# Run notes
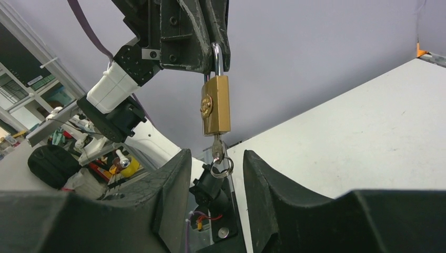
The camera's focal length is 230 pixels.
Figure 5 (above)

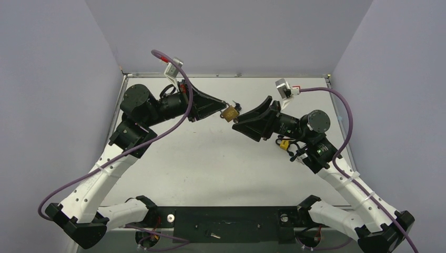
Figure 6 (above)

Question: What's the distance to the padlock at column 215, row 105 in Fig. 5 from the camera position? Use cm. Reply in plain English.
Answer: Maybe 12.6 cm.

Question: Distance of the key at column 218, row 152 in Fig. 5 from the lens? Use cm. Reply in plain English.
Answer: About 13.7 cm.

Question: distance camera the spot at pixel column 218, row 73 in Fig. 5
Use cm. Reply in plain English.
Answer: Depth: 13.4 cm.

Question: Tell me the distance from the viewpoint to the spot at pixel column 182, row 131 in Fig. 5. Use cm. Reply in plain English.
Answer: About 84.2 cm.

